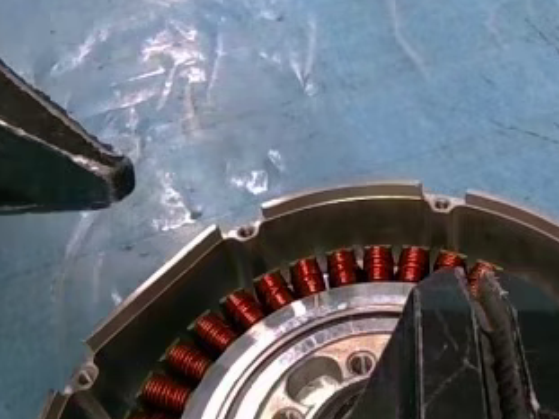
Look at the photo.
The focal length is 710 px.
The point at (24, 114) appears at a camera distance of 7.5 cm.
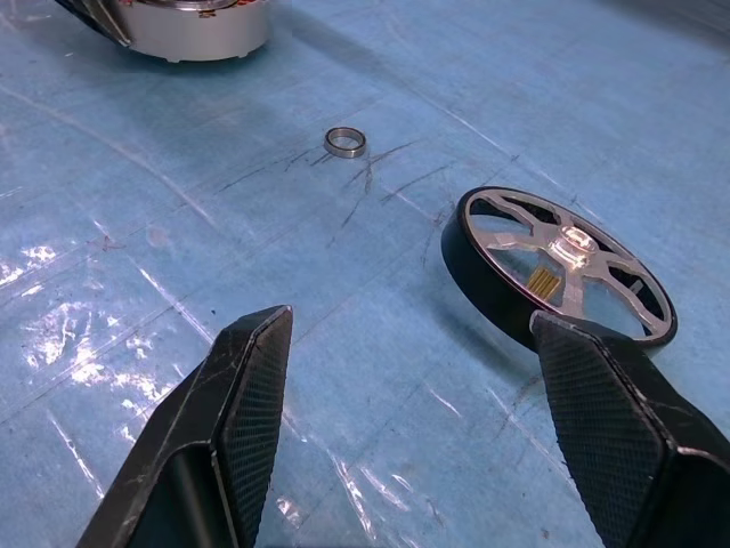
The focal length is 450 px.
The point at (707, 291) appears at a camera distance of 19.0 cm.
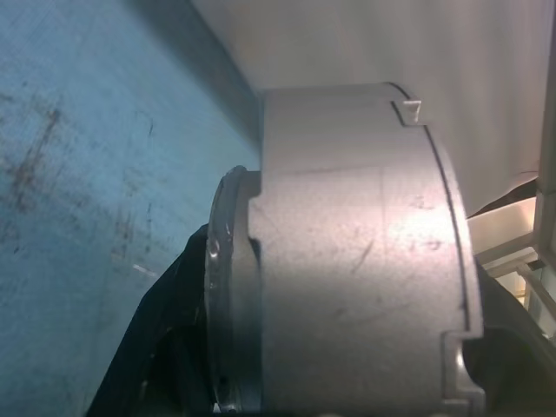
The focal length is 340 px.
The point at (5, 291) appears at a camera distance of 10.0 cm.
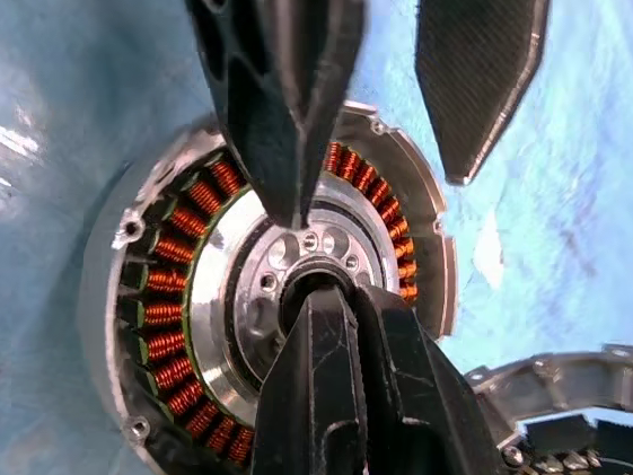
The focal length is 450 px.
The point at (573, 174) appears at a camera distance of 27.5 cm.
